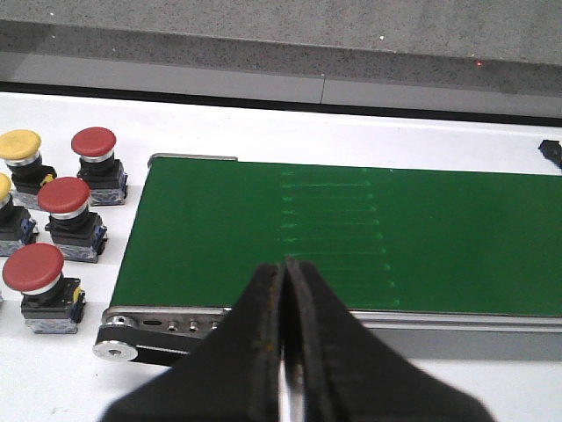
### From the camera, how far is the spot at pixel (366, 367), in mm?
Roughly 67 millimetres.

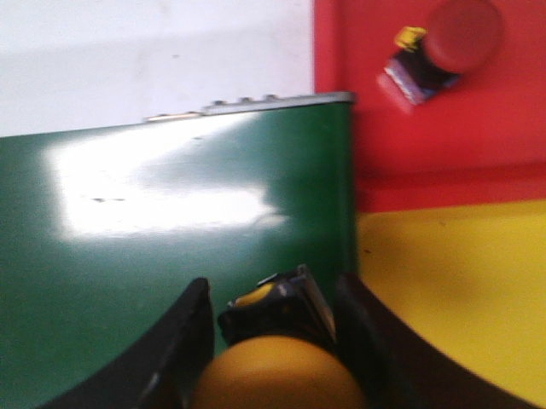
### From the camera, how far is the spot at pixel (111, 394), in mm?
Roughly 65 millimetres.

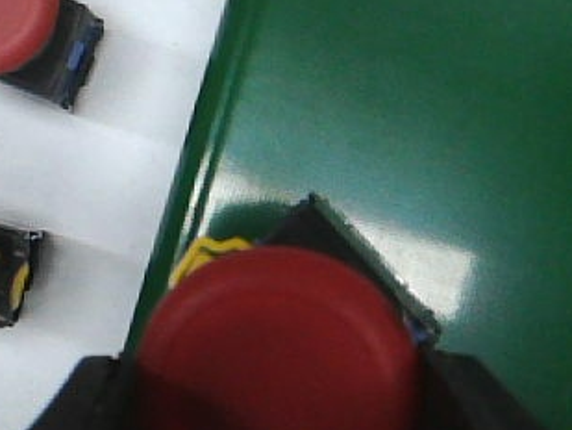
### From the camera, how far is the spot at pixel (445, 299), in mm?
Roughly 224 millimetres.

